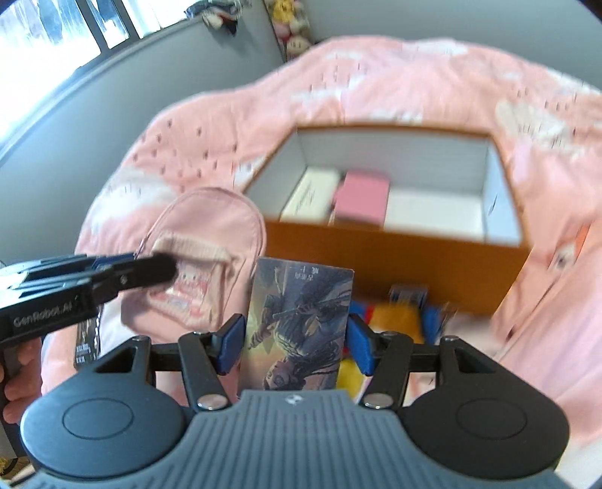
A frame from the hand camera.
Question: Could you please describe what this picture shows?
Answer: A black gripper is in front of a bed with pink patterned bedding, on which there are an open box holding smaller items, a pink bag and a dark illustrated item near the gripper's fingers.

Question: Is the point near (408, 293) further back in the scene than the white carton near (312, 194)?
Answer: no

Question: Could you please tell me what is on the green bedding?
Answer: The bedding is actually pink, and an open box and a pink bag are among the things on it.

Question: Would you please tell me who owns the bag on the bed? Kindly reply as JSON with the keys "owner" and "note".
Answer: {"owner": null, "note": "The photo can't show who owns the bag, so I can't tell."}

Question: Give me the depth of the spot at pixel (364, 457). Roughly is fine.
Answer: roughly 4 cm

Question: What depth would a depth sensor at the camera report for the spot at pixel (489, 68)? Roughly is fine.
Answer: roughly 45 cm

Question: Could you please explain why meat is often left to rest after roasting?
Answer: Resting lets the juices settle through the meat, so less is lost when it is carved.

